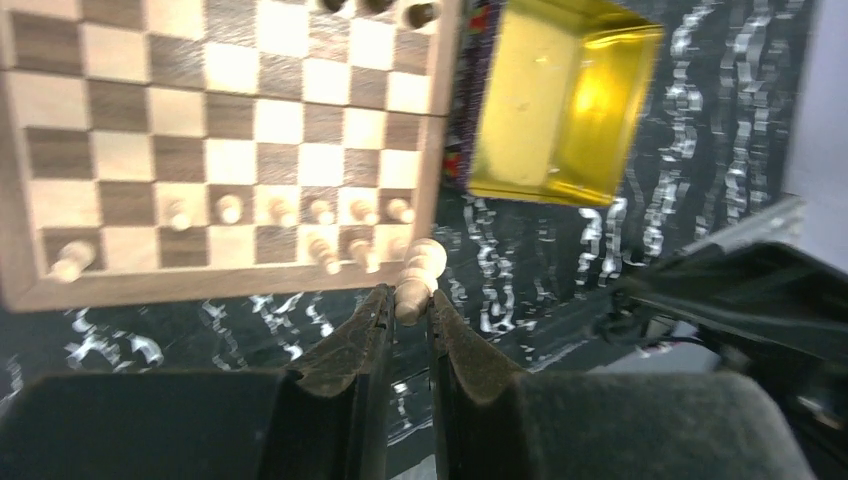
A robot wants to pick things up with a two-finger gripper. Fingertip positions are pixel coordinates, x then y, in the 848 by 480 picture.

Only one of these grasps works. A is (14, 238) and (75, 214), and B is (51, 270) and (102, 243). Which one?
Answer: B

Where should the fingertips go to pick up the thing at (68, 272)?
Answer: [[50, 271], [101, 241]]

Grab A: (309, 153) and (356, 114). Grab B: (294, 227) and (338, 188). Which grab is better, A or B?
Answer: B

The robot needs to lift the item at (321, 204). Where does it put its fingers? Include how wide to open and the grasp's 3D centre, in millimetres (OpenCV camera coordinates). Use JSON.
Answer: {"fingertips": [[300, 226], [337, 194]], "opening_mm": 36, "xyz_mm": [-71, -25, 318]}

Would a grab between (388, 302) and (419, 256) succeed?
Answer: No

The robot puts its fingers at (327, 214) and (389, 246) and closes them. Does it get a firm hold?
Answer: No

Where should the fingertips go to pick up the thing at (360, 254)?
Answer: [[348, 271], [373, 231]]

